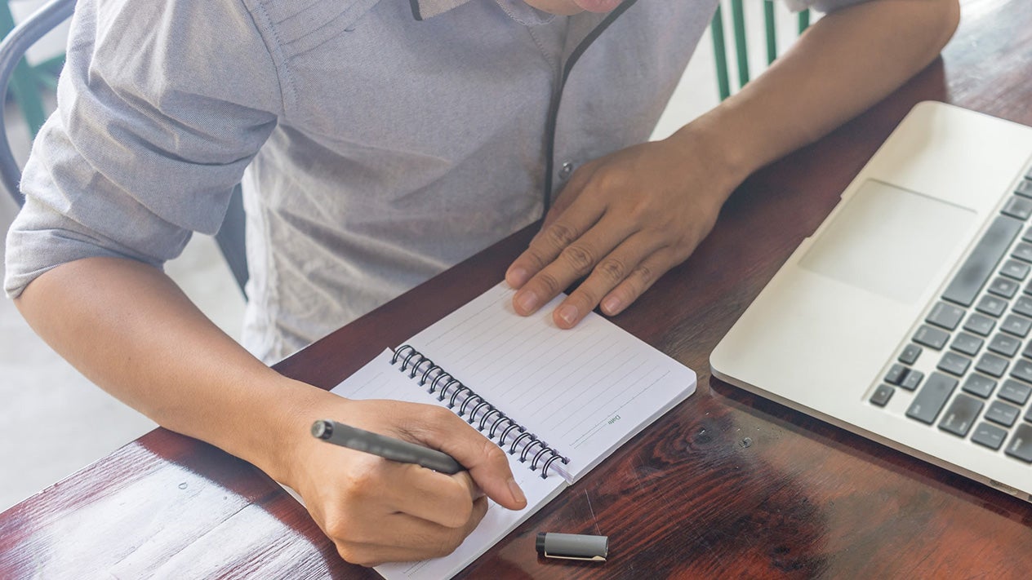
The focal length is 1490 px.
Prompt: For a two-finger grasp, how wide is the black pen located at <385, 446>? Round it.
Response: 1 centimetre.

Prompt: Hey, how wide's the spiral notebook? Round it.
Response: 13 centimetres.

Prompt: Need to know how long the pen clip is before moving on. Round it.
Response: 3 centimetres.

Prompt: Is the breadth of the gray pen cap smaller than 3 centimetres?
Response: Yes.

